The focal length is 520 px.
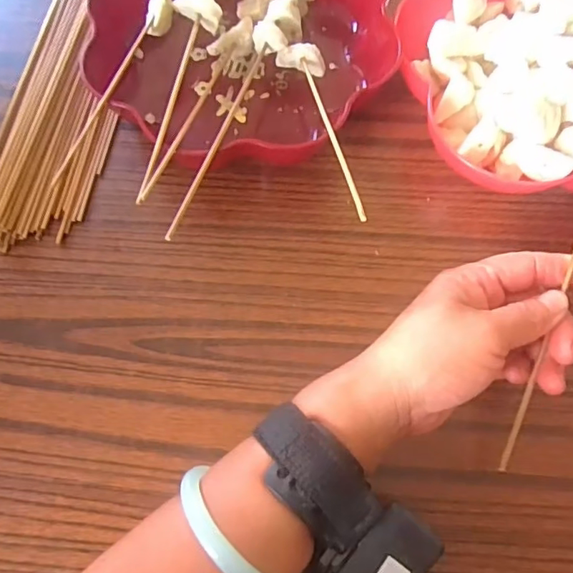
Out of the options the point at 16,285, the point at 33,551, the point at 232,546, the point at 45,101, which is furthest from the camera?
the point at 45,101

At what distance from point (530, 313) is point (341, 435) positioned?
109 mm

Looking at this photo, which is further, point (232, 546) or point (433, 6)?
point (433, 6)

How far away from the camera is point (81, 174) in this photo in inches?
13.53

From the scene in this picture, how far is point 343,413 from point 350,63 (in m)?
0.26

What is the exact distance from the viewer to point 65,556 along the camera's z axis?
0.27m

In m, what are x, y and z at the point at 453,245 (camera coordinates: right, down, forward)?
(0.105, -0.026, 0.336)

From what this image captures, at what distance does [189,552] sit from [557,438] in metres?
0.20

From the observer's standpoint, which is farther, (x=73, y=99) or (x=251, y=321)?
(x=73, y=99)

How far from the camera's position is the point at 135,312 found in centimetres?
31.5

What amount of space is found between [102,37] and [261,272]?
0.19 meters

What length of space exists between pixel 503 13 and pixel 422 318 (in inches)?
10.02

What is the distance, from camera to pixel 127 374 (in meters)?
0.30

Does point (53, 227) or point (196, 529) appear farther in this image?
point (53, 227)

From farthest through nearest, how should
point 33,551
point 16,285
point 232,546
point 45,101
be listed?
1. point 45,101
2. point 16,285
3. point 33,551
4. point 232,546

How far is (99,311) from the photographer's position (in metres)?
0.32

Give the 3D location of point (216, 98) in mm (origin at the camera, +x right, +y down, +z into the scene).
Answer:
(-50, -135, 366)

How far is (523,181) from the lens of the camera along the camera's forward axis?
32.5 centimetres

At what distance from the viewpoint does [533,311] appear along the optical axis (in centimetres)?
25.9

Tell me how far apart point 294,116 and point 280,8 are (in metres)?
0.07

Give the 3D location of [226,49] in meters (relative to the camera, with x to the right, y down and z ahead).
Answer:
(-0.042, -0.165, 0.354)

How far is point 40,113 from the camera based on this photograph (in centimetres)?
35.3

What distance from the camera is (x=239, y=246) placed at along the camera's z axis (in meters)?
0.33
